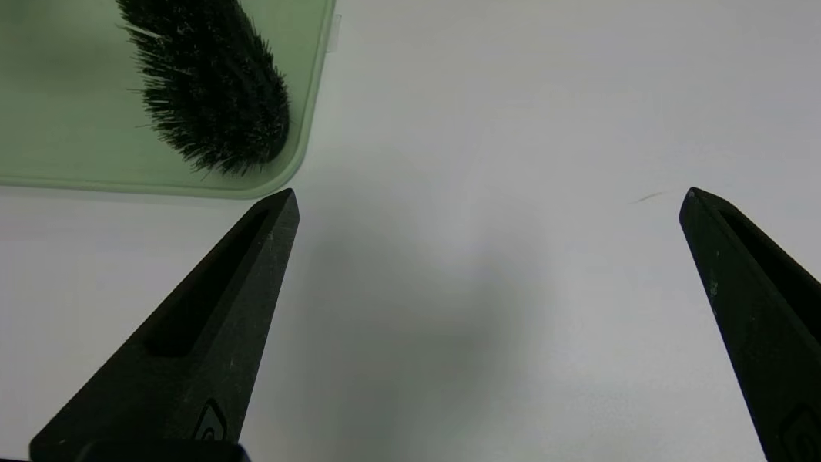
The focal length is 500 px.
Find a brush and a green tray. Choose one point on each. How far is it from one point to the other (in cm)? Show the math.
Brush: at (216, 102), depth ≈ 23.8 cm
Green tray: at (48, 121), depth ≈ 31.1 cm
Difference in the image plane ≈ 14.0 cm
Depth difference = 31.1 − 23.8 = 7.3 cm
Total distance = √(difference in the image plane² + depth difference²) = √(14.0² + 7.3²) = 15.8 cm
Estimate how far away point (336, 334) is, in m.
0.265
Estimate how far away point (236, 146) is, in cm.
24.0
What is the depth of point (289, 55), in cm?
32.1
